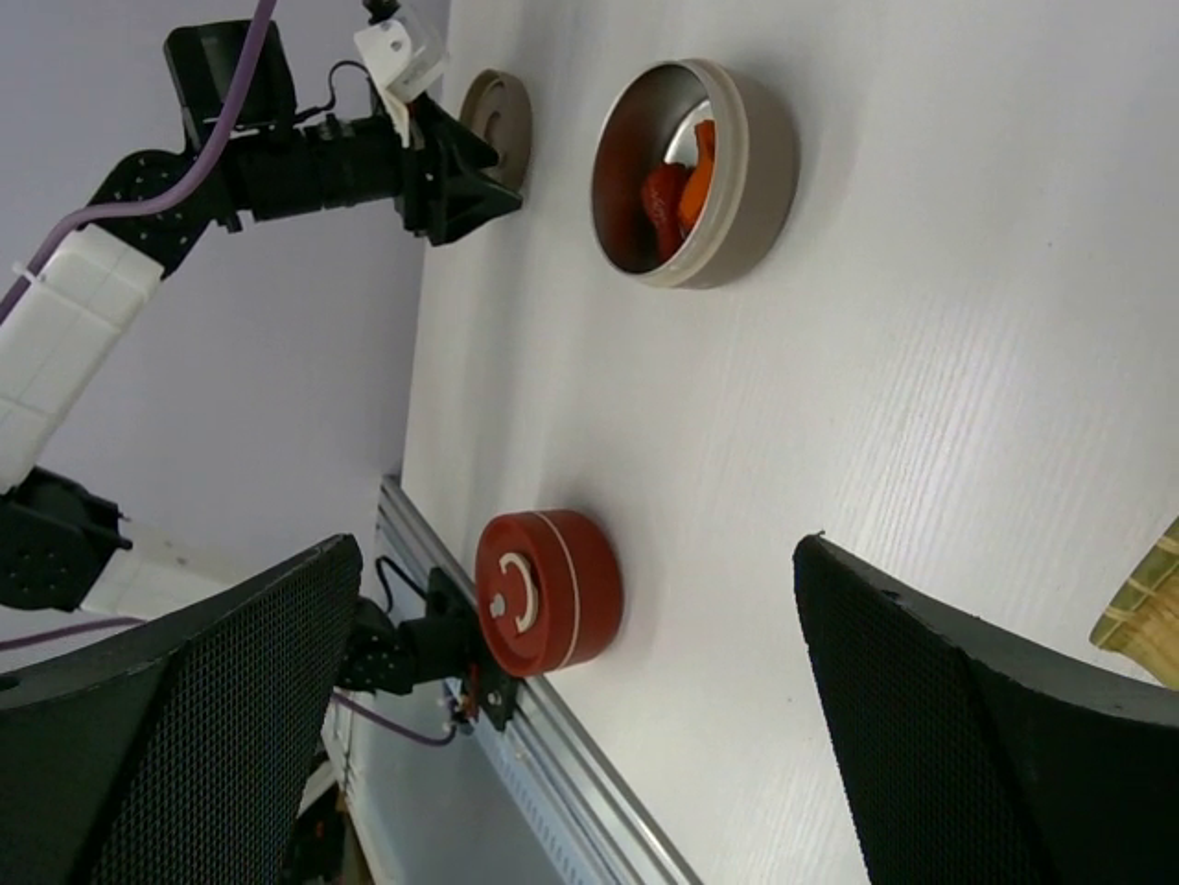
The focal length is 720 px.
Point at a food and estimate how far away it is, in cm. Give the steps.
Pixel: (665, 183)
Edge pixels: (658, 255), (666, 165)
Apparent span = √((666 - 658)² + (255 - 165)²) = 90 px
True span ≈ 5.0 cm
Distance from the camera = focal length × true span / apparent span = 720 × 5.0 / 90 = 40.0 cm
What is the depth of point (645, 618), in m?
0.49
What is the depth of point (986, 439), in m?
0.29
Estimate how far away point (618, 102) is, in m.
0.40
